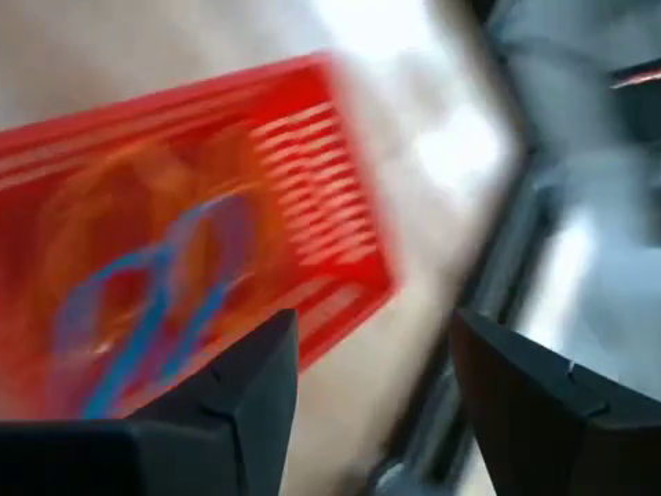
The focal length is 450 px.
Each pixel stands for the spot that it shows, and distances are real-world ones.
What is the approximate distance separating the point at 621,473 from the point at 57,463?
59 mm

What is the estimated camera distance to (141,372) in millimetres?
191

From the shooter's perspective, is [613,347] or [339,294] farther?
[613,347]

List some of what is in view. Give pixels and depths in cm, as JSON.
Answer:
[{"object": "red basket", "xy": [291, 179], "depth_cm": 22.3}]

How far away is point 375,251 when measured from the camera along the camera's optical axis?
8.28 inches

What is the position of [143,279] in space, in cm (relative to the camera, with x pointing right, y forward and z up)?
(-7.9, 19.1, -1.3)

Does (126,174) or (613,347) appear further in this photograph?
(613,347)

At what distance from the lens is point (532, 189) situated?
0.39 m

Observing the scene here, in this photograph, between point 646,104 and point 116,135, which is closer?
point 116,135

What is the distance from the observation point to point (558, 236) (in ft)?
1.43

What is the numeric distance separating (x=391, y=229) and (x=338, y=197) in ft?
0.32

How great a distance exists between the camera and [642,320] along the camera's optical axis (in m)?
2.93

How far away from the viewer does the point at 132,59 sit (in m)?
0.19

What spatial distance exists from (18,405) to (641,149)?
11.420 feet

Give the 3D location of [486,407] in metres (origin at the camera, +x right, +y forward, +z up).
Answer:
(0.030, 0.085, -0.031)

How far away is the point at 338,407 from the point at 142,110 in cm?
20.2

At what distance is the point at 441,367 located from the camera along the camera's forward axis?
0.32 m

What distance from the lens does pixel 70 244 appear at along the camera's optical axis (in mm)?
173
